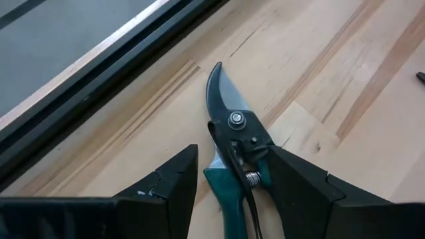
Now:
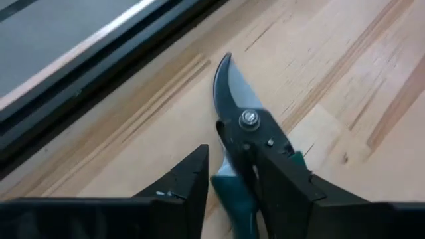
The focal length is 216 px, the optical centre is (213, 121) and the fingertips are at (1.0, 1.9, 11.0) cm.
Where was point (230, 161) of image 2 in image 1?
[221, 156]
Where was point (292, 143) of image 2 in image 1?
[272, 137]
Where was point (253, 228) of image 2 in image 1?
[240, 211]
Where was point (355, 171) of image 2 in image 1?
[327, 158]
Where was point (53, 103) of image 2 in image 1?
[63, 109]
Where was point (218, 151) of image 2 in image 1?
[210, 147]
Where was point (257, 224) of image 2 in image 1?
[243, 208]
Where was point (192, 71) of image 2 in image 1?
[184, 75]
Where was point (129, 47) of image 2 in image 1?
[129, 57]
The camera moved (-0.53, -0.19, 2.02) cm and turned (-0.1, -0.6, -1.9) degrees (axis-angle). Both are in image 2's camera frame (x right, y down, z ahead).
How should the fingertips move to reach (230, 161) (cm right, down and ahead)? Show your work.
In image 1: (221, 156)
Lens distortion: small
With the camera's turn undone = (221, 156) rotated by (0.1, 0.6, 1.9) degrees = (222, 156)
Parallax in x = 222 - 230 = -8 px, too small to triangulate
Estimated depth ≈ 11.4 cm
Right of the camera = (x - centre x) × depth / focal length = (230 - 213) × 11.4 / 216 = 0.9 cm
Down from the camera = (y - centre y) × depth / focal length = (161 - 121) × 11.4 / 216 = 2.1 cm
From the fingertips = (right, down, depth) - fingertips = (0.9, 2.1, 11.4) - (1.0, 1.9, 11.0) = (-0.1, 0.2, 0.4) cm
Would closing now pinch that exact spot? yes
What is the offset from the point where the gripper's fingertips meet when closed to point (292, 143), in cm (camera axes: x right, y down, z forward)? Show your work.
In image 1: (272, 137)
Lens distortion: small
With the camera's turn undone = (272, 137) rotated by (0.1, 0.6, 1.9) degrees = (274, 139)
Parallax in x = 274 - 292 = -18 px
Pixels from centre = 274 - 213 = 61 px
Depth = (focal length × move right - pixels from centre × move ahead) / parallax = (216 × (-0.53) - 61 × 2.02) / (-18) = (-114.48 - 123.22) / (-18) = -237.7 / (-18) = 13.2 cm
Right of the camera = (x - centre x) × depth / focal length = (292 - 213) × 13.2 / 216 = 4.8 cm
Down from the camera = (y - centre y) × depth / focal length = (143 - 121) × 13.2 / 216 = 1.3 cm
From the fingertips = (right, down, depth) - fingertips = (4.8, 1.3, 13.2) - (1.0, 1.9, 11.0) = (3.8, -0.6, 2.2) cm
Would closing now pinch that exact spot? no
